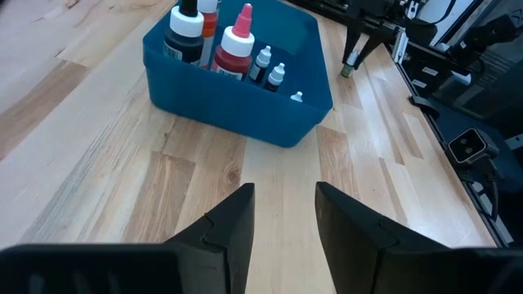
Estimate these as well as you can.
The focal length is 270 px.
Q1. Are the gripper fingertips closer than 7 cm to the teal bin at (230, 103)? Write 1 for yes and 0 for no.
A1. 0

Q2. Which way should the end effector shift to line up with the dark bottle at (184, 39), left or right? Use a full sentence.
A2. The lateral correction needed for the dark bottle at (184, 39) is to the left.

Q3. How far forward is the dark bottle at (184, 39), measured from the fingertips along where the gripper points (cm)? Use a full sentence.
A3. The forward offset of the dark bottle at (184, 39) from the gripper's fingertips along the approach axis is 15.0 cm.

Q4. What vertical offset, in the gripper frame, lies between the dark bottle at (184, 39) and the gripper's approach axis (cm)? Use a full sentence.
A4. In the tool frame, the up-or-down offset from the tool line to the dark bottle at (184, 39) is 6.7 cm up.

